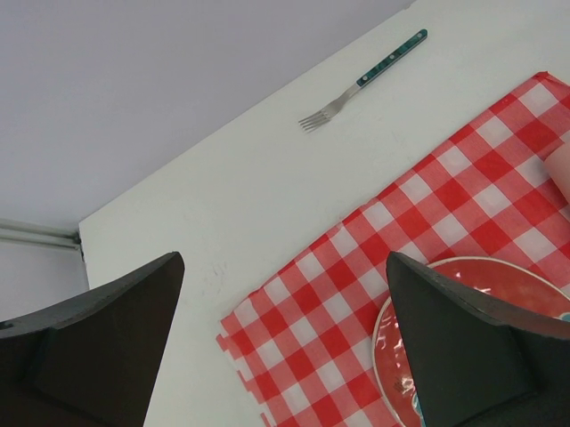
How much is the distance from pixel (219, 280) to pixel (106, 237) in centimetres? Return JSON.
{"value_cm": 27.0}
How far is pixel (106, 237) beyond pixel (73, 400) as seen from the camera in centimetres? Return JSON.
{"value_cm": 57.7}
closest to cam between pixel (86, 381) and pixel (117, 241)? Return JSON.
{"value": "pixel (86, 381)"}
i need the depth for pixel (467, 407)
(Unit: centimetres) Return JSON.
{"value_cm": 8.3}
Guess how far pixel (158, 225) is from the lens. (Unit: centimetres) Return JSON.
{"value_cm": 60.7}
